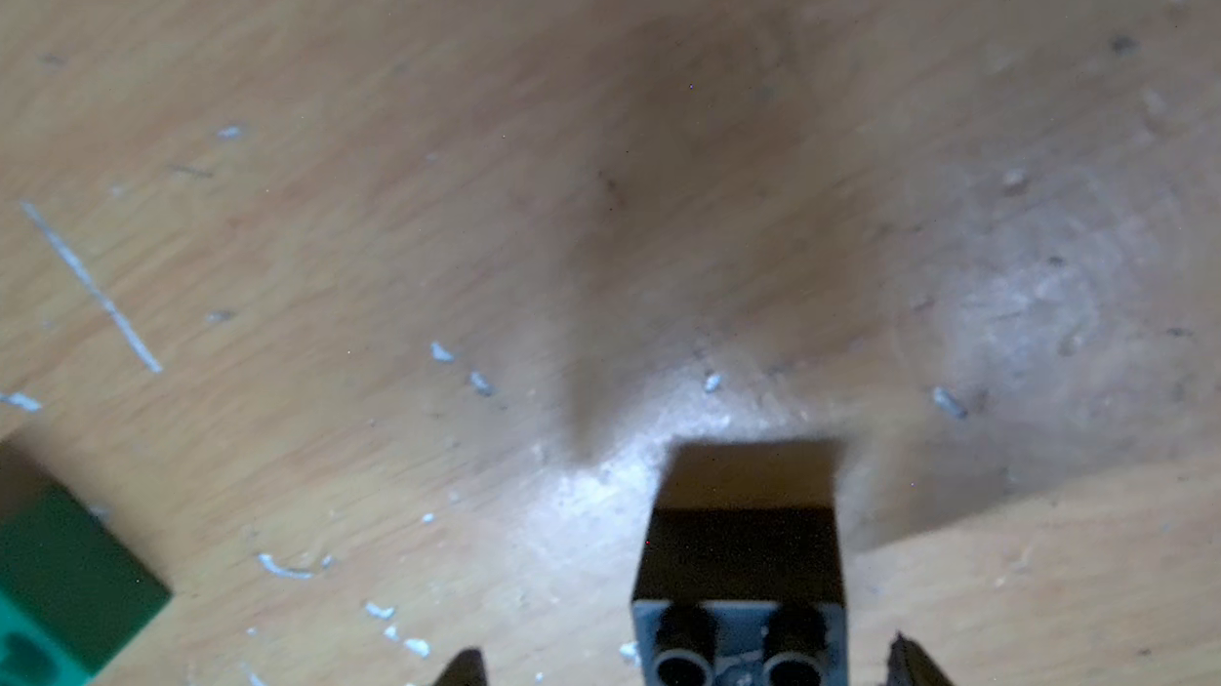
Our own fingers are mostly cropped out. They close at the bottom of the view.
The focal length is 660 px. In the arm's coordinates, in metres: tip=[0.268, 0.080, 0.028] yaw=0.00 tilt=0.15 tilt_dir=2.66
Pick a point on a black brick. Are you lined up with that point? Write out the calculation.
Black brick: pixel (741, 680)
Spot straight below the gripper: (674, 682)
Offset right in the picture ≈ 0.009 m
Offset up in the picture ≈ 0.000 m
Picture right, in the arm's axes = (cos(yaw), sin(yaw)) = (cos(0.00), sin(0.00)) = (1.000, 0.000)
Picture up, in the arm's axes = (-sin(yaw), cos(yaw)) = (0.000, 1.000)
Move = offset right · picture right + offset up · picture up = 0.009 · (1.000, 0.000) + 0.000 · (0.000, 1.000) = (0.009, 0.000) m
New position = tip + move = (0.268, 0.080) + (0.009, 0.000) = (0.277, 0.080) m
Length of the move = √(0.009² + 0.000²) = 0.009 m
Lined up (within 0.02 m)? 0.009 < 0.02, so yes
